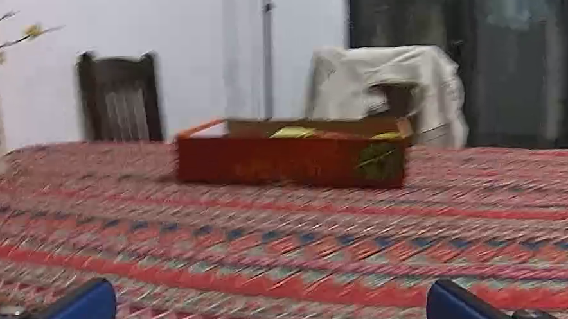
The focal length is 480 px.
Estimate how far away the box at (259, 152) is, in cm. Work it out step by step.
Physical span ≈ 31.6 cm
Opposite edges: (177, 152), (407, 152)
Span in the image = 407 − 177 = 230 px
Depth = focal length × physical span ÷ span in the image = 480 × 31.6 ÷ 230 = 65.9 cm
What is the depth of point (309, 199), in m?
0.58
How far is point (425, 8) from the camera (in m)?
2.17
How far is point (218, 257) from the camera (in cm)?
40.8
